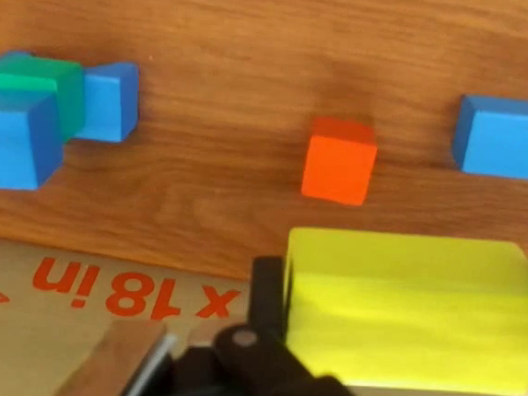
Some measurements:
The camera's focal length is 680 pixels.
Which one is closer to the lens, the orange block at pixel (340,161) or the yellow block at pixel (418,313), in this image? The yellow block
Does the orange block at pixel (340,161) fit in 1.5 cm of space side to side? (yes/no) No
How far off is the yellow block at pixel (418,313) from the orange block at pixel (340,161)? About 151 mm
